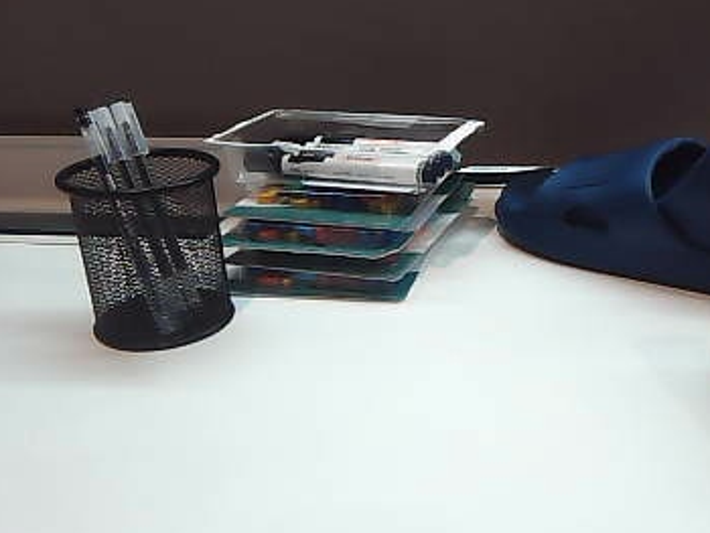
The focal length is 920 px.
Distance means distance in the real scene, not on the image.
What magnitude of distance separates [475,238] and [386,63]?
0.174 meters

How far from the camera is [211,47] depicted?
793mm

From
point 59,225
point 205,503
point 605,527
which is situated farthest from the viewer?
point 59,225

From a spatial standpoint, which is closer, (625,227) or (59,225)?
(625,227)

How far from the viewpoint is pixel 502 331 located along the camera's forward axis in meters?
0.538

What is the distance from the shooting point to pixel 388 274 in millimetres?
595

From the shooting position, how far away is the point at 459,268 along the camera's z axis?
63.3 cm

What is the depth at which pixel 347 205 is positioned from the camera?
630 mm

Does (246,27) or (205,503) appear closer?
(205,503)

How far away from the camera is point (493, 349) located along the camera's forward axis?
0.517 meters

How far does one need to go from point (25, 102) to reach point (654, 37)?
542 millimetres

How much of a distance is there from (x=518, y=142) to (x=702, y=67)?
155mm

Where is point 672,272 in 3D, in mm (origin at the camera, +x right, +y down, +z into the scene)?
(200, 4, 566)

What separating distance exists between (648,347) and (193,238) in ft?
0.880

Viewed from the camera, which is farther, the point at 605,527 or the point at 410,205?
the point at 410,205

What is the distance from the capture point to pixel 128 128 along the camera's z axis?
58.9 centimetres

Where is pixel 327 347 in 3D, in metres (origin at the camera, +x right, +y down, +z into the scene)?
(-0.016, 0.047, 0.539)

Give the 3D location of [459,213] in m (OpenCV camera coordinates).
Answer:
(0.079, -0.040, 0.699)

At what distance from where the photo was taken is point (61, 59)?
0.832 meters

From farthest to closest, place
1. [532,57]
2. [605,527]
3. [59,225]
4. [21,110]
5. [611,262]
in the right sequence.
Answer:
[21,110] → [59,225] → [532,57] → [611,262] → [605,527]

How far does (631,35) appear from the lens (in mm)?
698

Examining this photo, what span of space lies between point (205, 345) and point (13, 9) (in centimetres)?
42.5

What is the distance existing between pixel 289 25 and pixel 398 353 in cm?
35.5
